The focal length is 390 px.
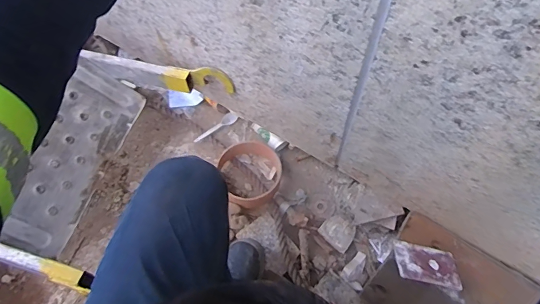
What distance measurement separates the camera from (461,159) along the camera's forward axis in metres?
0.605

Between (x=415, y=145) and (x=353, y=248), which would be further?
(x=353, y=248)

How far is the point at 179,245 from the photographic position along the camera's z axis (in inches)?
20.54

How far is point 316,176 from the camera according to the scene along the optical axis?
3.337 feet

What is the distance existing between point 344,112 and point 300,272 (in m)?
0.396

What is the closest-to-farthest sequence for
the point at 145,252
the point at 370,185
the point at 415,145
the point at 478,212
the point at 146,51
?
the point at 145,252
the point at 415,145
the point at 478,212
the point at 370,185
the point at 146,51

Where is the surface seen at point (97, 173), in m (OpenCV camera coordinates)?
(-0.382, 0.048, 0.871)

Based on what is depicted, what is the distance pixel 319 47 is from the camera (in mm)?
579

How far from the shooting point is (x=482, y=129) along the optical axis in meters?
0.524

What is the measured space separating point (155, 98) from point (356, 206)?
647mm

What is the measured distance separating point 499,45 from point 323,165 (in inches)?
25.17

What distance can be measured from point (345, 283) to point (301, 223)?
0.165 meters

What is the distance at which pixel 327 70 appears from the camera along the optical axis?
61.5cm

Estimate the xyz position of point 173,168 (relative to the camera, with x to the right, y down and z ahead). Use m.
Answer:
(-0.133, 0.022, 0.538)

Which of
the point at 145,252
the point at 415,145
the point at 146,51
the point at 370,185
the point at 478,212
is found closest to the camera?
the point at 145,252

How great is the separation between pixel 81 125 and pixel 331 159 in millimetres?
562

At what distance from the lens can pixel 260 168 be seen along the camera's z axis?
1037 mm

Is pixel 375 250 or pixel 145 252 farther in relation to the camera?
pixel 375 250

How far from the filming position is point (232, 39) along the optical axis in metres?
0.710

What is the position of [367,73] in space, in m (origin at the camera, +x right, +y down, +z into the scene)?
(0.140, -0.113, 0.563)

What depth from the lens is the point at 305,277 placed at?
2.865 ft

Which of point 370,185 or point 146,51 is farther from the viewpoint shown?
point 146,51

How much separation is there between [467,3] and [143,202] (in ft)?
1.469
